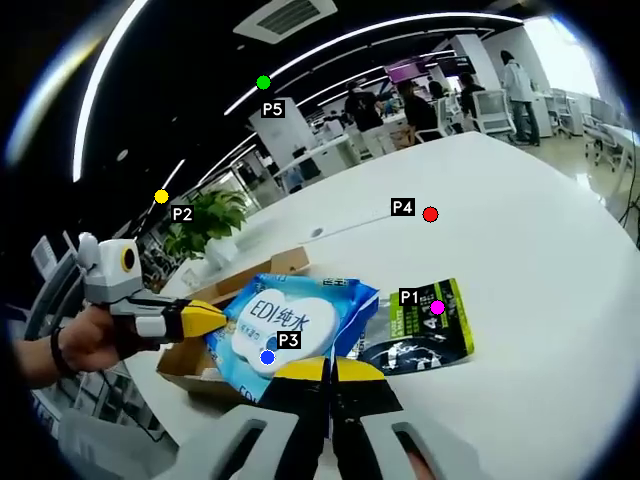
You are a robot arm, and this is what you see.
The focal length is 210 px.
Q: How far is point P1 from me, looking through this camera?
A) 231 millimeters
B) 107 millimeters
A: A
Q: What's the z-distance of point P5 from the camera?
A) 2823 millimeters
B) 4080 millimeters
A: A
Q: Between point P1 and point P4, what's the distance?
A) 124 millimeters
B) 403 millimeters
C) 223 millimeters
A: C
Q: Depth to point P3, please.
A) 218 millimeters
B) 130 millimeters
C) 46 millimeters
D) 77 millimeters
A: B
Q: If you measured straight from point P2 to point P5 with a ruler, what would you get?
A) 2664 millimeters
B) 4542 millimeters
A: B
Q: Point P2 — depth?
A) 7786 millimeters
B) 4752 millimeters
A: B
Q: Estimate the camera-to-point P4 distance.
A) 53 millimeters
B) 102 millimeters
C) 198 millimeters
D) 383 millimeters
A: D
